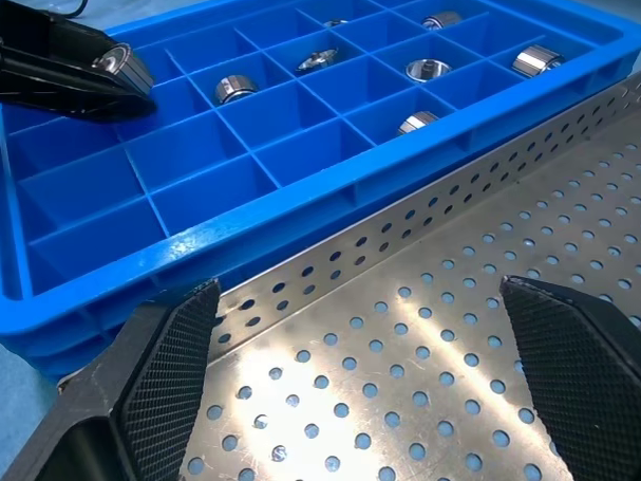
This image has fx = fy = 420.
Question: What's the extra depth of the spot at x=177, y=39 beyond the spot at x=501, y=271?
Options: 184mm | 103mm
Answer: 103mm

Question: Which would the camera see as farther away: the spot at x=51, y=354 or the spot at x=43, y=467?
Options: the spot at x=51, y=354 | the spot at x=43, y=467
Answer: the spot at x=51, y=354

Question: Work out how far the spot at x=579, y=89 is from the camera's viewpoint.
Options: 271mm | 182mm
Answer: 271mm

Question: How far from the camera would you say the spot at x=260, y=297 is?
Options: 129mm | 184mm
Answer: 184mm

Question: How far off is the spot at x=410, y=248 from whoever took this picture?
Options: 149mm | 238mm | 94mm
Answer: 238mm

